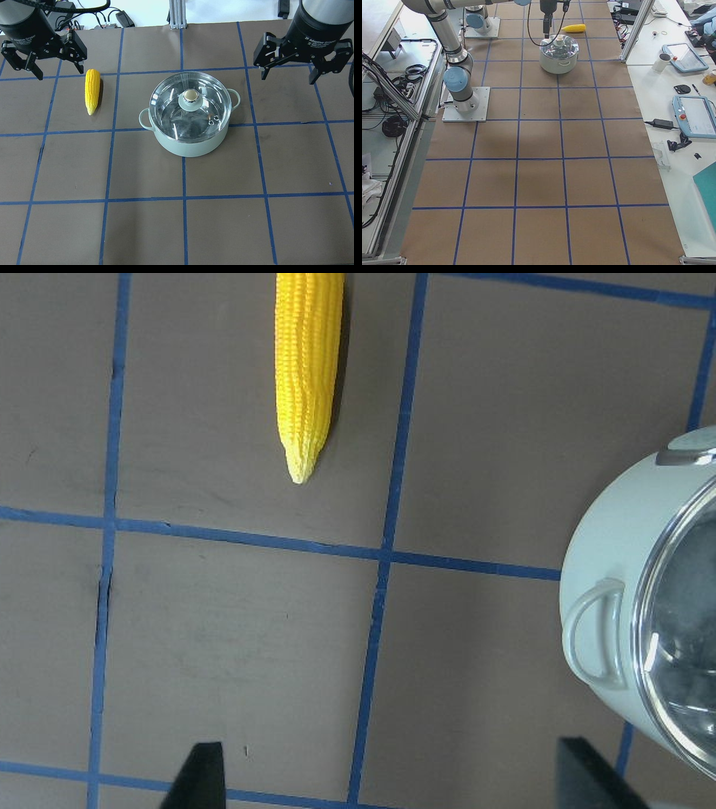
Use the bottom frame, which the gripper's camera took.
Input: The corn @ (306, 356) - right of the hand or not?
A: Yes
B: No
Output: B
Input: Along the viewing direction, how far away is the corn @ (306, 356)?
A: 0.256 m
B: 0.407 m
Output: B
Input: In the gripper's own coordinates, how far up or down is the corn @ (306, 356) from its approach axis?
A: up: 0.180 m
B: down: 0.180 m
Output: A
